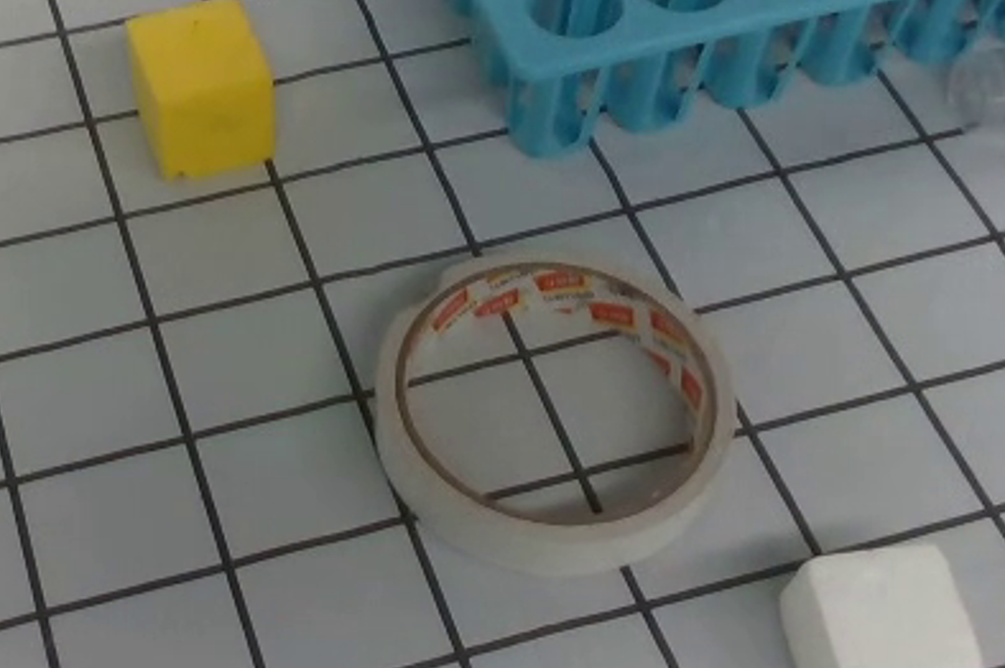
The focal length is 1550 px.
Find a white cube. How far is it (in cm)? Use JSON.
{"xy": [881, 615], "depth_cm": 37.4}
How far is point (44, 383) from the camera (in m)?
0.436
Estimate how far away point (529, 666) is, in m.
0.385
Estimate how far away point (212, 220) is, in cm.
47.1
